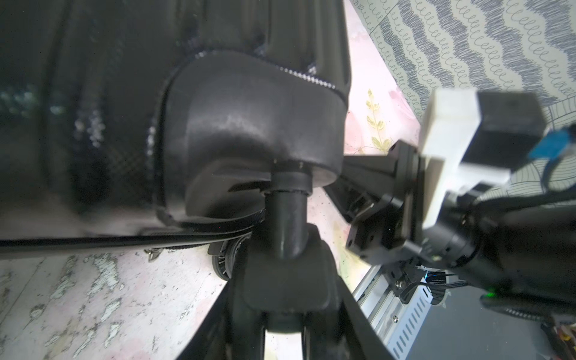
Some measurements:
Operator: What's the camera depth reading for the spot at (279, 152)? (Unit: cm)
Robot: 6.5 centimetres
Operator: Give the depth of the spot at (319, 108) relative to the camera. (Unit: cm)
Robot: 6.8 centimetres
Operator: camera distance: the spot at (465, 319) less than the spot at (155, 122)? Reply YES or NO.
Robot: NO
Operator: What depth would a depth sensor at the camera report for the spot at (523, 282)? (Unit: cm)
Robot: 13.9 centimetres
Operator: Give me the depth of the spot at (374, 270). (Unit: cm)
Robot: 33.8 centimetres
Operator: Can you tell how far the spot at (331, 287) is from the camera? (Unit: cm)
Robot: 7.1 centimetres
Operator: how far is the spot at (465, 319) from the spot at (374, 270) in real life
(Unit: cm)
Robot: 25.6 centimetres
